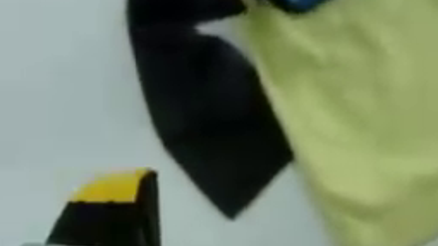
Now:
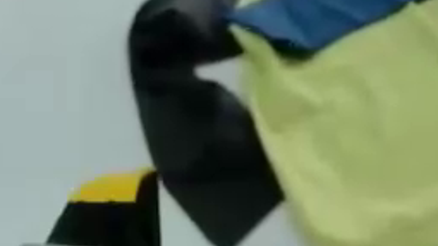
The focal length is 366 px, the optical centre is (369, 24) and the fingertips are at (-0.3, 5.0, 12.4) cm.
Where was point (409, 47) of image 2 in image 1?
[414, 5]
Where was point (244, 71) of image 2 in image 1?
[246, 26]
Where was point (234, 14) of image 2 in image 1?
out of view
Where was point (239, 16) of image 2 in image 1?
out of view
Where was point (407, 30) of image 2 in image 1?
out of view
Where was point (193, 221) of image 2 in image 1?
[196, 184]
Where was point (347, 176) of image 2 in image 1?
[357, 132]
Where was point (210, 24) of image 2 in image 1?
out of view
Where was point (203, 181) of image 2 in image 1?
[207, 138]
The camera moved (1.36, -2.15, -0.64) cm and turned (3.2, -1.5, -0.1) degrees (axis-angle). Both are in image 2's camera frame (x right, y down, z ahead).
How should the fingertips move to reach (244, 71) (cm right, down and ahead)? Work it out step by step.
Same point in image 1: (246, 26)
Lens distortion: too large to triangulate
Depth ~ 29.8 cm
Right of the camera ~ -10.6 cm
Down from the camera ~ 4.0 cm
Offset = (right, down, depth) - fingertips = (-10.6, 4.0, 29.8) - (-0.3, 5.0, 12.4) = (-10.3, -1.0, 17.4) cm
Between the fingers? no
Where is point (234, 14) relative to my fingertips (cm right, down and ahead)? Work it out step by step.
Same point in image 1: out of view, so can't triangulate
Depth ~ 33.6 cm
Right of the camera ~ -13.0 cm
Down from the camera ~ -0.9 cm
Offset = (right, down, depth) - fingertips = (-13.0, -0.9, 33.6) - (-0.3, 5.0, 12.4) = (-12.7, -5.9, 21.2) cm
Between the fingers? no
